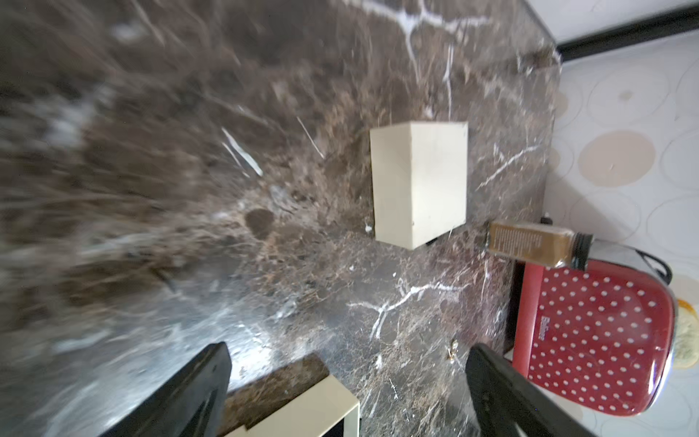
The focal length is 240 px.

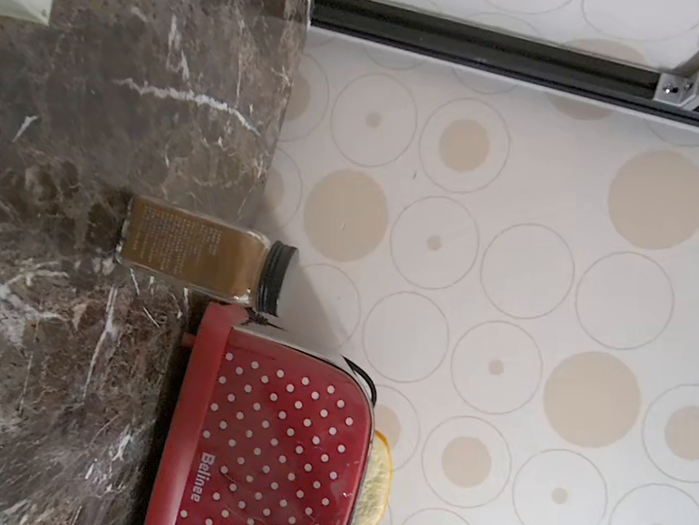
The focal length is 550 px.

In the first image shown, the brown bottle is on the right.
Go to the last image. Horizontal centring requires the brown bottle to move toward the right.
